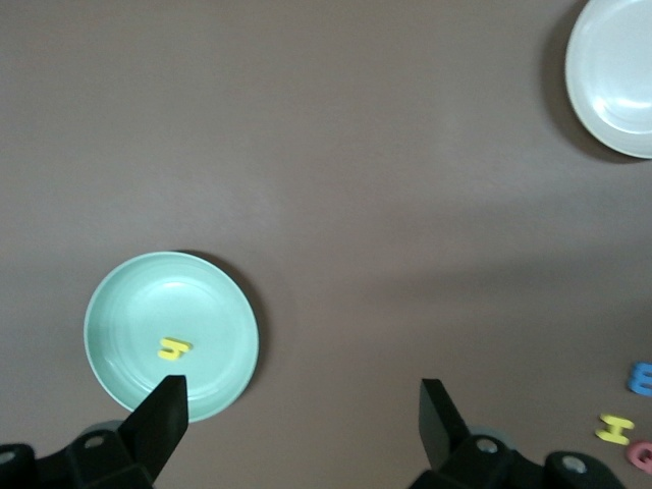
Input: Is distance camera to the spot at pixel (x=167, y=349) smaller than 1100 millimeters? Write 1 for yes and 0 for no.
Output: 1
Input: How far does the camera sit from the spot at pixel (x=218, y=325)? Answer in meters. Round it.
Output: approx. 0.46 meters
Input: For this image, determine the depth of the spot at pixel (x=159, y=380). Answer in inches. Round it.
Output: approx. 19 inches
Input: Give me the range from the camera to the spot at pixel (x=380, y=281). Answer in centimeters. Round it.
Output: approx. 46 centimeters
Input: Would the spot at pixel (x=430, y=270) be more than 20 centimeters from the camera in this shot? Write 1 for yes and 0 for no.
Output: 1
